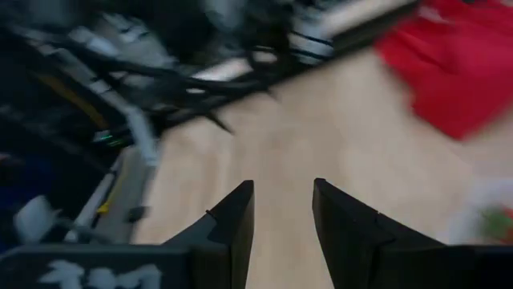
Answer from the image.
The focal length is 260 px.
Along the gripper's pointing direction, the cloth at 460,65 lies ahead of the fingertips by 224 millimetres.
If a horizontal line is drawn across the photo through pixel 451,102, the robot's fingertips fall below it.
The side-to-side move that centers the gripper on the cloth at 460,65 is 230 millimetres to the right.
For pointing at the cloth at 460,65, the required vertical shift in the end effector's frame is up.
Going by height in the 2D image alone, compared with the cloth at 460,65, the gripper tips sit lower.
